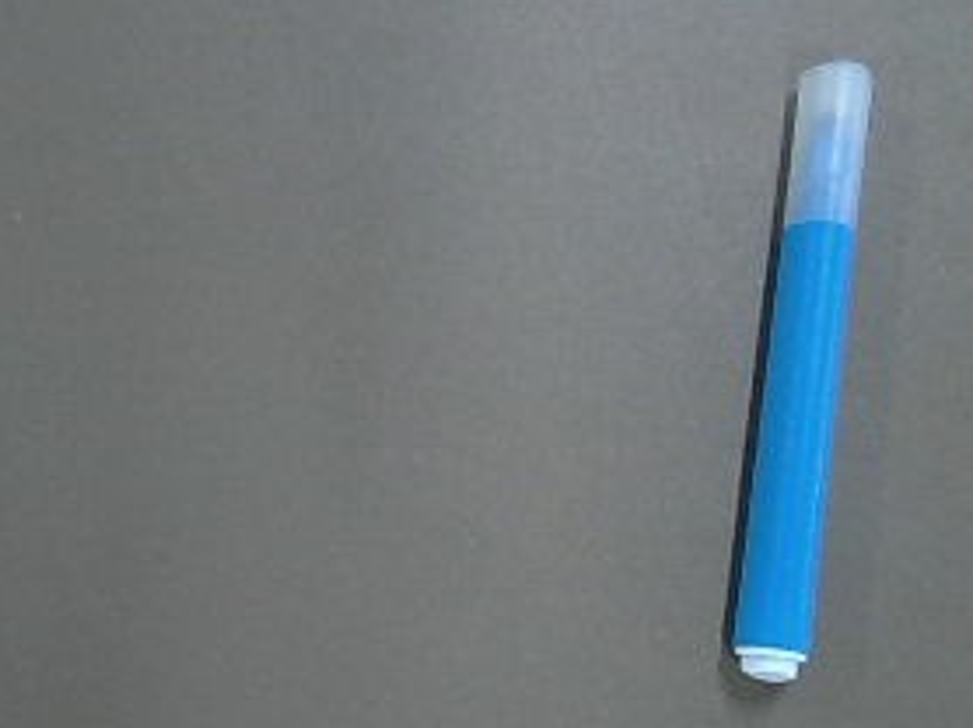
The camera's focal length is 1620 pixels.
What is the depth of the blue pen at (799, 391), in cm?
35.1
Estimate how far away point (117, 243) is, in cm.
35.7
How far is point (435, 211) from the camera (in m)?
0.36
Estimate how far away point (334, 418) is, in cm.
35.3
